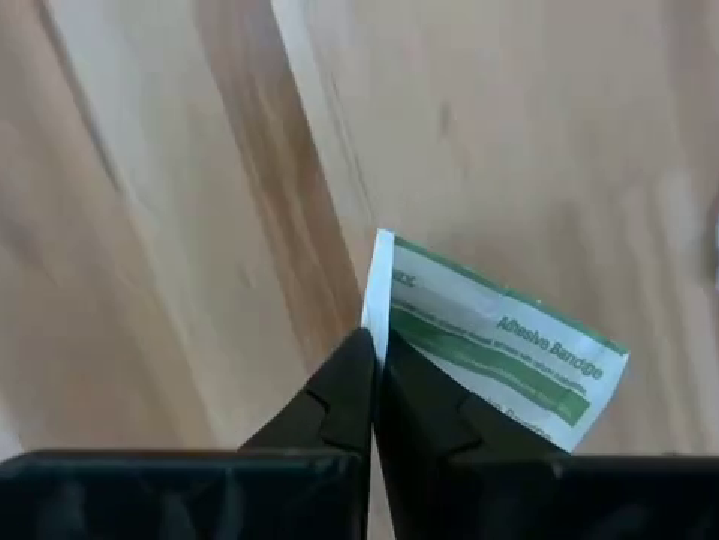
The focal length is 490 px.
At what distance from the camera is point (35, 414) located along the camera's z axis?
0.11 meters

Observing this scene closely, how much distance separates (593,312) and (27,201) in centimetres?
13.5

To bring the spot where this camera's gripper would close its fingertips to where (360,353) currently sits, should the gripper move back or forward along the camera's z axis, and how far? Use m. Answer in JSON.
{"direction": "back", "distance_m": 0.019}

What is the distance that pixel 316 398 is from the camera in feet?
0.24

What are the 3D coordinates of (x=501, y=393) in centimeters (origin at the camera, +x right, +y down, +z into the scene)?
(3.5, 3.1, 12.2)

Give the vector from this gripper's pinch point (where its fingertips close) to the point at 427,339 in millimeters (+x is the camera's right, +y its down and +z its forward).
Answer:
(12, -3, 8)

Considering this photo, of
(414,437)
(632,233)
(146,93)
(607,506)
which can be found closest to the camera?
(607,506)

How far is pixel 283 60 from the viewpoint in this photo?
0.10 metres

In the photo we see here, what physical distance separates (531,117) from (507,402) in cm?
6.9

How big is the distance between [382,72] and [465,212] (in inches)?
1.45

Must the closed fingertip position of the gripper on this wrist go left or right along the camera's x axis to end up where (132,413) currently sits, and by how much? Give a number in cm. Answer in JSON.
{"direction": "left", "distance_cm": 5.8}

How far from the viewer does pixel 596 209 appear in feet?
0.40

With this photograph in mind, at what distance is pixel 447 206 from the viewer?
115mm

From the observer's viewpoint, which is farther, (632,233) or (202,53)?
(632,233)

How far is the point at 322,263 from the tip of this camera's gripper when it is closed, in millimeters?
25

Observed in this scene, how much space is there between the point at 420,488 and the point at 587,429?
0.242 feet

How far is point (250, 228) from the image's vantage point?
109mm

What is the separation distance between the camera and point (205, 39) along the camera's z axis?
10.2cm

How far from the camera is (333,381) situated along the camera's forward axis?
7.8 centimetres

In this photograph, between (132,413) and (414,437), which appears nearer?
(414,437)

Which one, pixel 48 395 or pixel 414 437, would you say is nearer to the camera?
pixel 414 437

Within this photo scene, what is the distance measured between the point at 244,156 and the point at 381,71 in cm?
3.6

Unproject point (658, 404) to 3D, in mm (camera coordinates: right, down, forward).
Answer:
(79, 36, 131)

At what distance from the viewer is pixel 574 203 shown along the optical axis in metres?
0.12

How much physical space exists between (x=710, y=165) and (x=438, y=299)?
0.08 m

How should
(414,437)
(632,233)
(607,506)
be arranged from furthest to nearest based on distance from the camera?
(632,233)
(414,437)
(607,506)

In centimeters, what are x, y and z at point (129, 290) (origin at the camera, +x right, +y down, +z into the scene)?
(-5.2, 0.5, 10.7)
